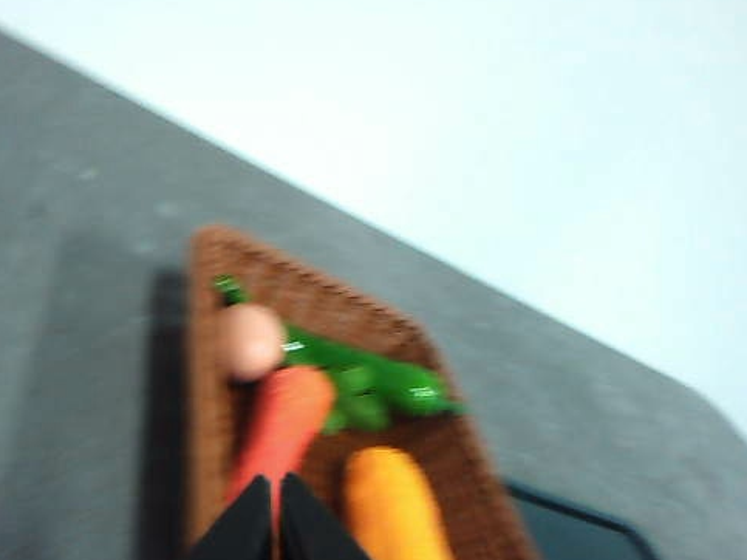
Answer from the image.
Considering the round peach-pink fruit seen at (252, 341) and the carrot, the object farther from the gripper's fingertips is the round peach-pink fruit.
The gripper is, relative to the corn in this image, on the left.
